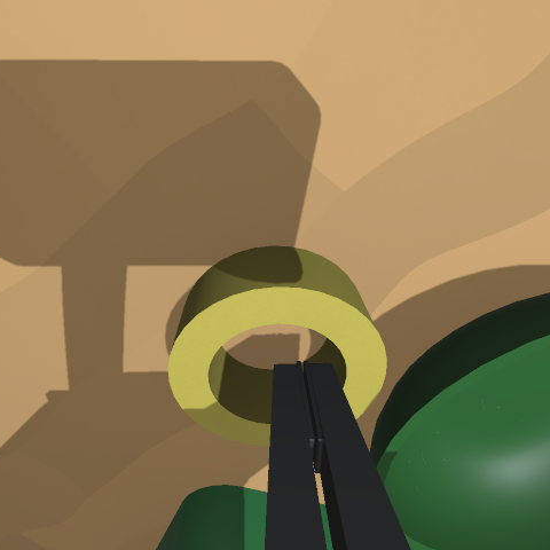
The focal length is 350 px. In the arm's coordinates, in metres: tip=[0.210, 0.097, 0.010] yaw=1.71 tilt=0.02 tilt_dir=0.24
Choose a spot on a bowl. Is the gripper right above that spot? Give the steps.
Bowl: pixel (513, 430)
Where the gripper would land: (293, 332)
Error right in the picture ≈ 0.074 m
Error up in the picture ≈ -0.040 m
Picture right, in the arm's axes = (cos(yaw), sin(yaw)) = (cos(1.71), sin(1.71)) = (-0.139, 0.990)
Picture up, in the arm's axes = (-sin(yaw), cos(yaw)) = (-0.990, -0.139)
Move = error right · picture right + error up · picture up = 0.074 · (-0.139, 0.990) + (-0.040) · (-0.990, -0.139) = (0.029, 0.079) m
New position = tip + move = (0.210, 0.097) + (0.029, 0.079) = (0.239, 0.176) m
Distance to move = √(0.029² + 0.079²) = 0.084 m
Lined up (within 0.02 m)? 0.084 ≥ 0.02, so no
